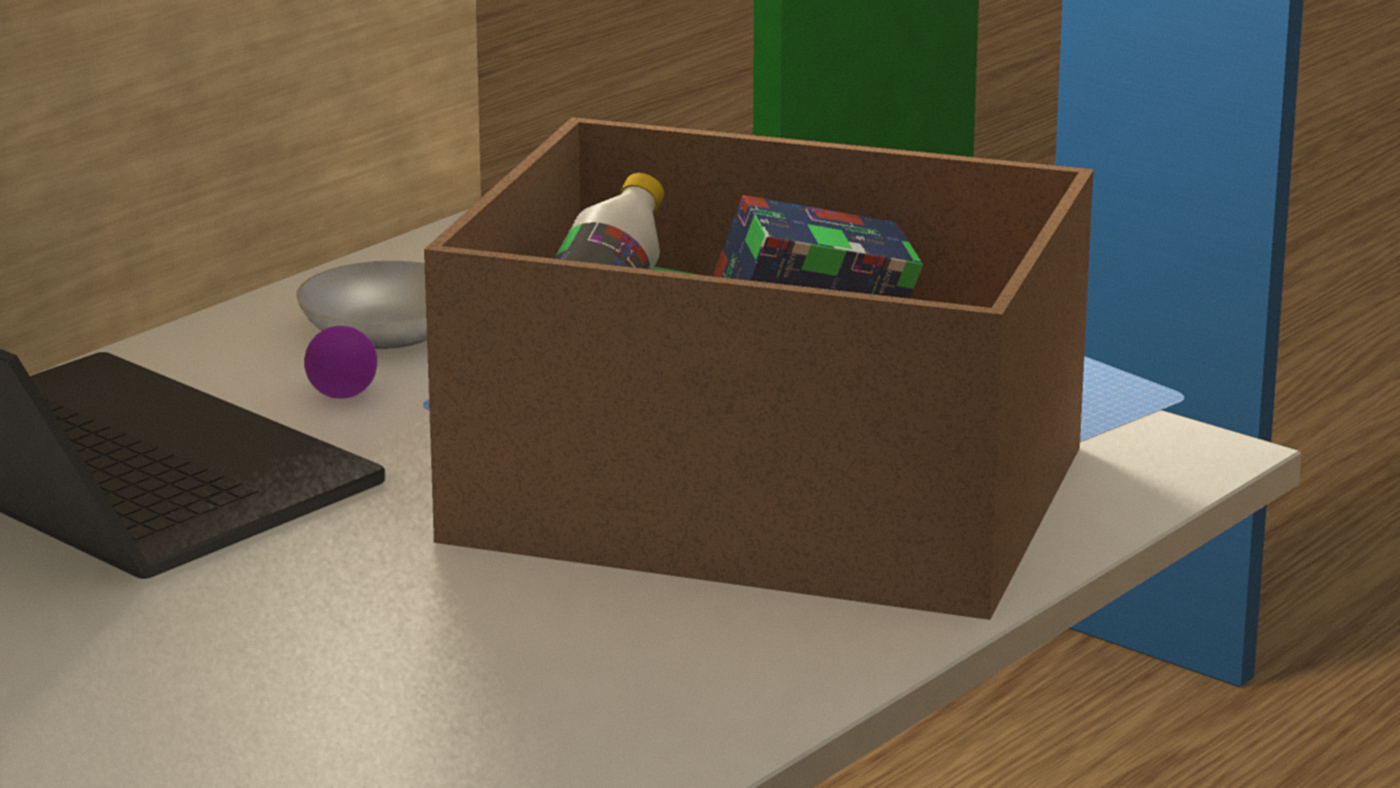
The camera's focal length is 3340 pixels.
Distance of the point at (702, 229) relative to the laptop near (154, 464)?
Approximately 1.5 feet.
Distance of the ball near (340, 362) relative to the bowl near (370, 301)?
Approximately 0.7 feet.
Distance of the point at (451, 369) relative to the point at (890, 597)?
Approximately 1.1 feet.
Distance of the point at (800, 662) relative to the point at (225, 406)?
Approximately 1.9 feet.
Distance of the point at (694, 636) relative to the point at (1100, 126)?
Approximately 6.0 feet.
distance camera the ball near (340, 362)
Approximately 8.4 feet.
